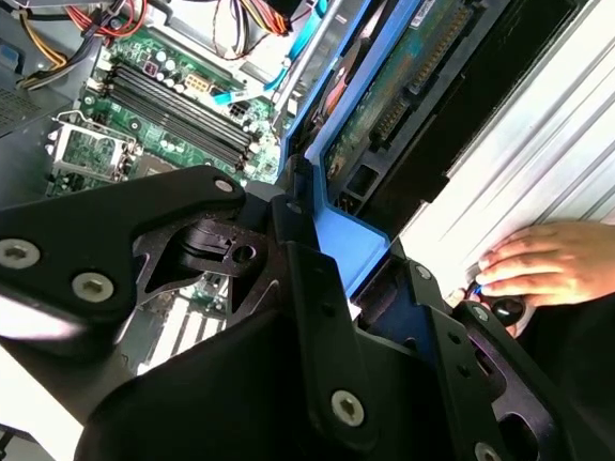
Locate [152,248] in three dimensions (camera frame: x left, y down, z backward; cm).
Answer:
(3.3, 0.4, -9.1)

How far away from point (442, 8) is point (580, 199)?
1.343 ft

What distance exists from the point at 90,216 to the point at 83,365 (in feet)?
0.090

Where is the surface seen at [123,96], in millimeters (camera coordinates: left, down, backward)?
(161, -117, -369)

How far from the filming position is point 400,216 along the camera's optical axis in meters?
0.138

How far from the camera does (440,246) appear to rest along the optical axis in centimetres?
47.4

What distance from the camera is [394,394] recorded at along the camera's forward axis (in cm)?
8.0

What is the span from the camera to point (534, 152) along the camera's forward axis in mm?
418

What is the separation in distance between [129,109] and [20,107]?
0.082 metres

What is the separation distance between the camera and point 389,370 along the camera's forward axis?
8.6cm

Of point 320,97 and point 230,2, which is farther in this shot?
point 230,2

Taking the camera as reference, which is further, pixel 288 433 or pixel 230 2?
pixel 230 2

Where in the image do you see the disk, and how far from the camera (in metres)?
[395, 82], 0.130 metres

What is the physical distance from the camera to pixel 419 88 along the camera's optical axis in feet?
0.401

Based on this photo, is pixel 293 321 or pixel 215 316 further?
pixel 215 316

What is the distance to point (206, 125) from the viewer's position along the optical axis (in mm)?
383

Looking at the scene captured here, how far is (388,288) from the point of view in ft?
0.431
